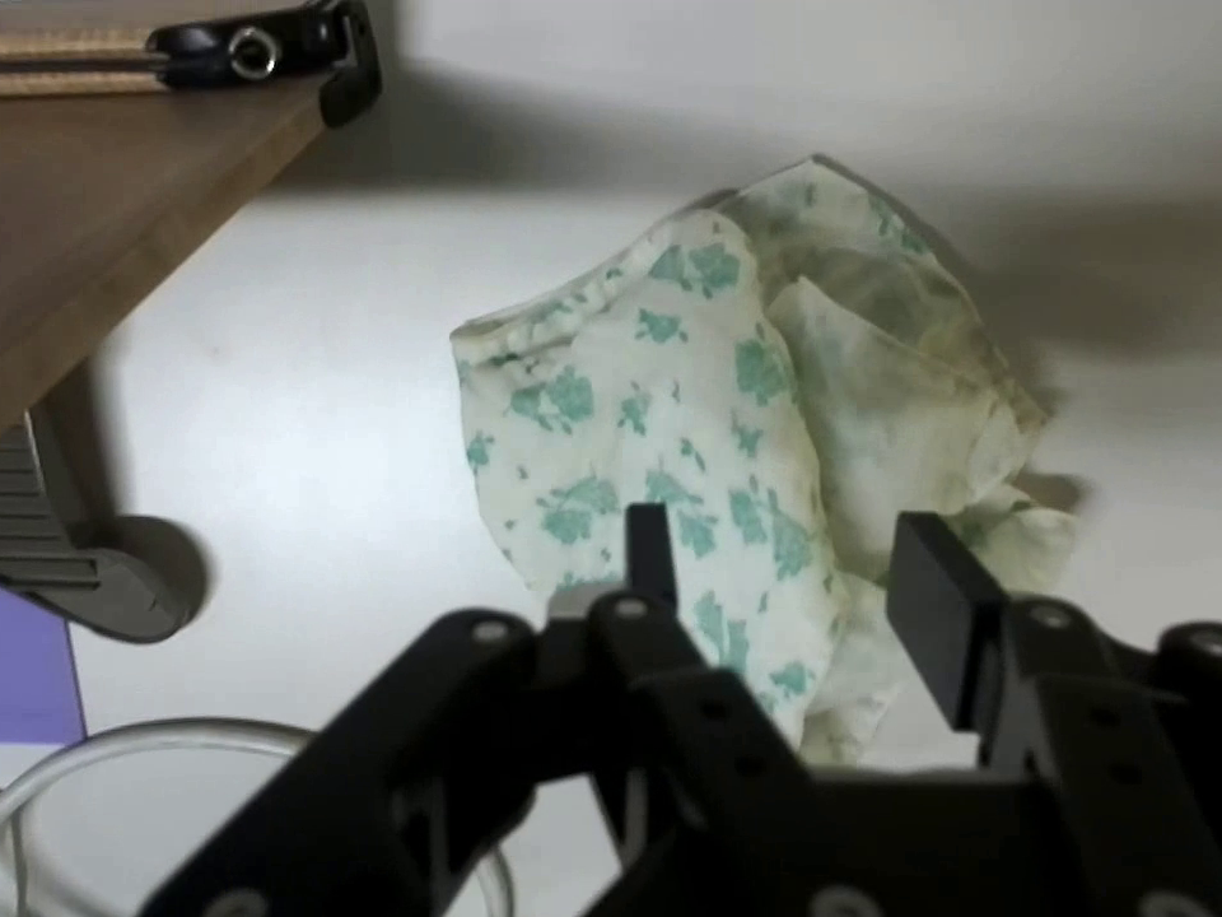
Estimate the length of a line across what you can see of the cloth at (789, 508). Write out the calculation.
Physical size ≈ 15.0 cm
Edges: (624, 253), (900, 679)
Size in the image = √((900 - 624)² + (679 - 253)²) = 508 px
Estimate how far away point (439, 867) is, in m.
0.10
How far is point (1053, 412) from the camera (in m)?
0.29
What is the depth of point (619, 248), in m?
0.28
